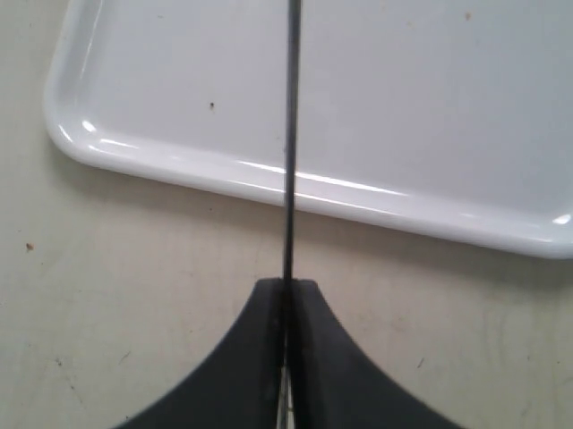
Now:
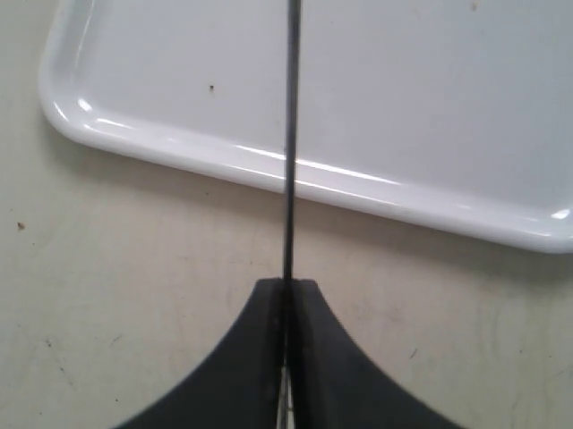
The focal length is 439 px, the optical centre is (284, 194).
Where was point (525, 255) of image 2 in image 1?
[528, 261]
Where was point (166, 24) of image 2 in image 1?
[167, 44]
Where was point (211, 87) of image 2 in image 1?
[212, 104]
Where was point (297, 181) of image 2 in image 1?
[299, 194]
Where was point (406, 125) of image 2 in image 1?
[405, 136]
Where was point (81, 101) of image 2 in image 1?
[85, 122]
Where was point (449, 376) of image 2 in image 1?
[457, 385]
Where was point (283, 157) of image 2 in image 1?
[284, 171]
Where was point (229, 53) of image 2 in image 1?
[229, 70]
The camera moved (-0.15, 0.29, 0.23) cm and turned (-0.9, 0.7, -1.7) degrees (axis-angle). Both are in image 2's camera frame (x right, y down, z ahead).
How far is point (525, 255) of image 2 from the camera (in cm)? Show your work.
Same point in image 1: (528, 261)
Lens distortion: small
With the camera's turn undone = (528, 261) rotated by (0.9, -0.7, 1.7) degrees = (518, 261)
Disparity in x = 518 − 525 = -7 px, too small to triangulate
Depth ≈ 19.0 cm
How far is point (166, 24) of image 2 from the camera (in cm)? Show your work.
Same point in image 1: (167, 44)
Lens distortion: small
With the camera's turn undone = (167, 44) rotated by (0.9, -0.7, 1.7) degrees = (165, 32)
Disparity in y = 32 − 24 = 8 px, too small to triangulate
Depth ≈ 20.7 cm
